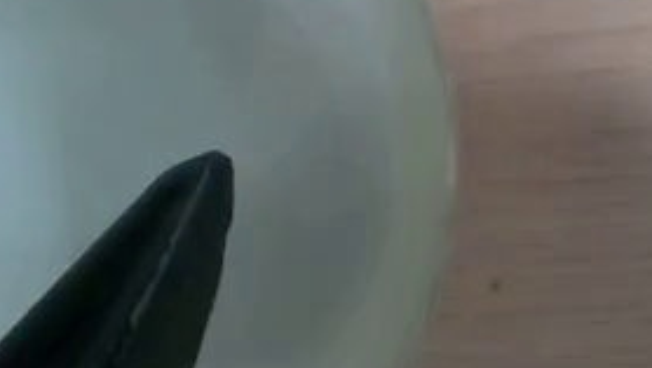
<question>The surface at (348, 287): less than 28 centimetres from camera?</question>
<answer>Yes.</answer>
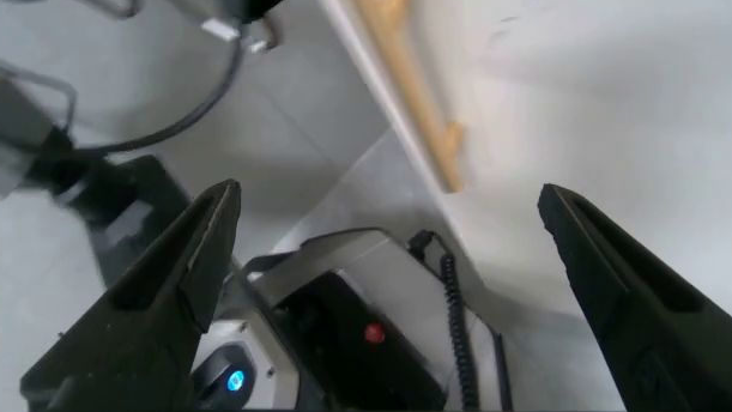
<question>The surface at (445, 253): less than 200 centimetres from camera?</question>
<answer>Yes.</answer>
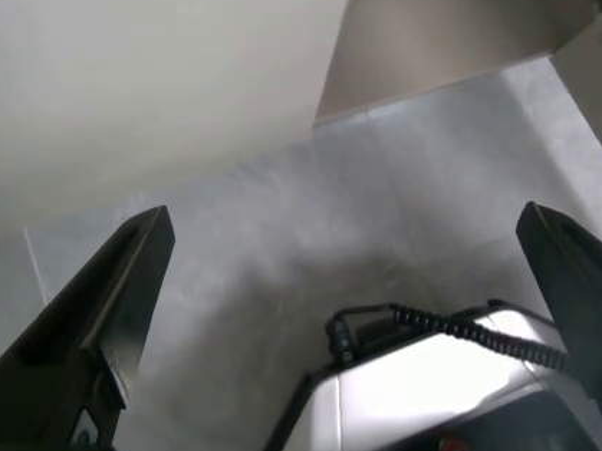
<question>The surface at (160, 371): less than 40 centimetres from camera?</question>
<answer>No.</answer>
